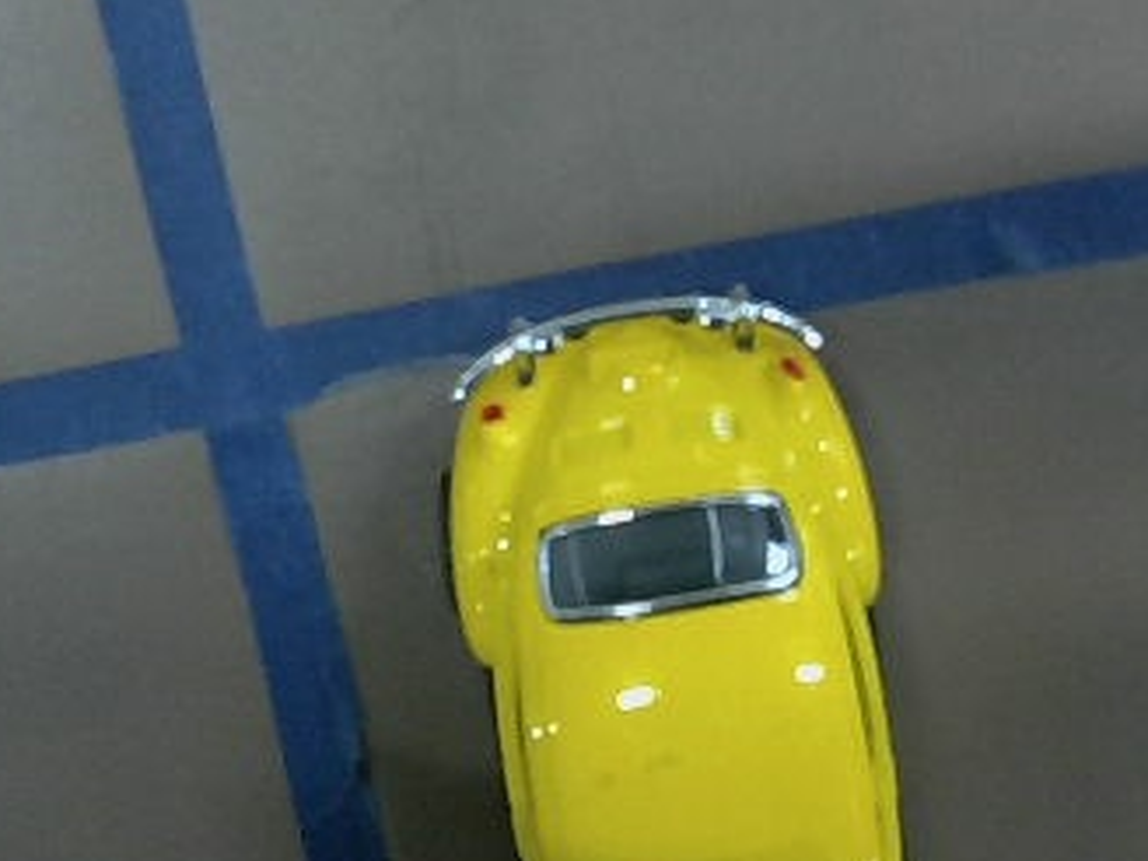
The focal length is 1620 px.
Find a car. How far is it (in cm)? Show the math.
Location: (656, 488)
Edges: (506, 785), (888, 730)
Span in pixels = √((888 − 506)² + (785 − 730)²) = 386 px
Physical span ≈ 4.1 cm
Distance from the camera = focal length × physical span ÷ span in pixels = 1620 × 4.1 ÷ 386 = 17.2 cm
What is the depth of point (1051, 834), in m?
0.204
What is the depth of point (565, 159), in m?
0.191
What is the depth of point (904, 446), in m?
0.196
